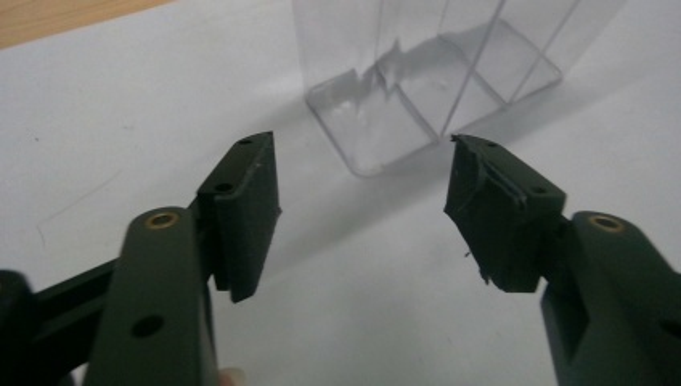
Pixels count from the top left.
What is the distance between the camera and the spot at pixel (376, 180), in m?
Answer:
0.155 meters
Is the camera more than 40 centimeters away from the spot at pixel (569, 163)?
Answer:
No
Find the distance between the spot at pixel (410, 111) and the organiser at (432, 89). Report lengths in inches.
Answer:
0.8 inches
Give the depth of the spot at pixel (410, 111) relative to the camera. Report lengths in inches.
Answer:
6.7 inches
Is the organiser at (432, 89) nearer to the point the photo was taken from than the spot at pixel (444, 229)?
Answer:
No
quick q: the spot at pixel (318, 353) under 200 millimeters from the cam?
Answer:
Yes
